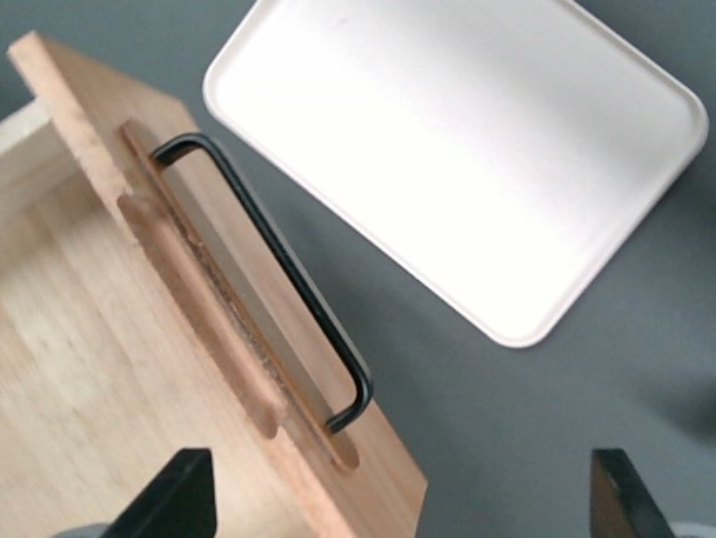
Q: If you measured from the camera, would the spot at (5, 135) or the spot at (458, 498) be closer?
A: spot at (5, 135)
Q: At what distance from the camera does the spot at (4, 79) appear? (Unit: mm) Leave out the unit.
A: 640
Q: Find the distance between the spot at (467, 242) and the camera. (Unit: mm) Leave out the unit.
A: 563
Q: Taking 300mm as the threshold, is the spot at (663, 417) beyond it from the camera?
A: Yes.
